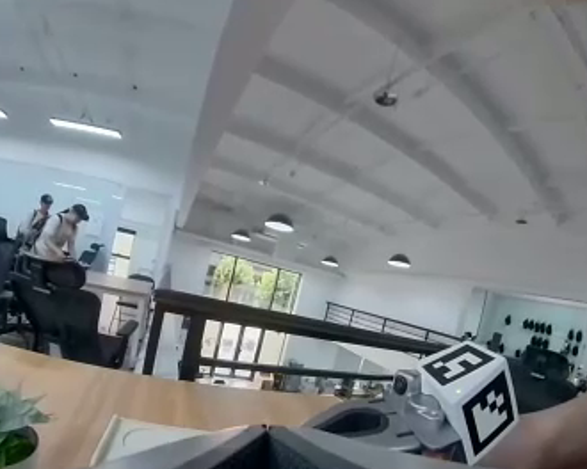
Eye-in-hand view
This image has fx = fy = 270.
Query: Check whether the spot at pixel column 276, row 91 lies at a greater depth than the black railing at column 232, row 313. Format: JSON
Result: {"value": true}
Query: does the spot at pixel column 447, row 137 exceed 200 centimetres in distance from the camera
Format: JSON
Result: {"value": true}
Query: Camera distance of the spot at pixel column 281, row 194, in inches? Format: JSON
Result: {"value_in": 257.7}
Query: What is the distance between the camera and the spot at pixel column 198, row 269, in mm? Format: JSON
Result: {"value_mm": 6239}
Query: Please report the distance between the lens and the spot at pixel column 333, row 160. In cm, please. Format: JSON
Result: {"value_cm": 524.1}
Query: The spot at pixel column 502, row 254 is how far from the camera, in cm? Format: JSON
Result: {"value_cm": 535.6}
